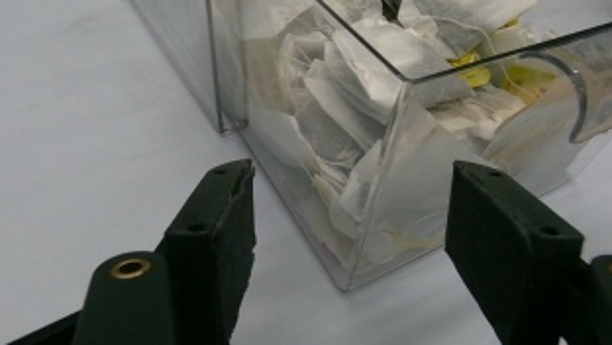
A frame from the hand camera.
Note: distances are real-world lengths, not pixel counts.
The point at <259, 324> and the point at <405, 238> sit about 2.4 in from each other.
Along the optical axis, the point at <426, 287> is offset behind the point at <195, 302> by 3.7 in.
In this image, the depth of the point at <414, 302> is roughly 6.4 in.
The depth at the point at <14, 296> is 6.0 in.
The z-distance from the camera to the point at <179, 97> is 9.5 in.
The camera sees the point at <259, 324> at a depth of 6.0 in.
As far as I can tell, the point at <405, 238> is 6.0 in from the camera.
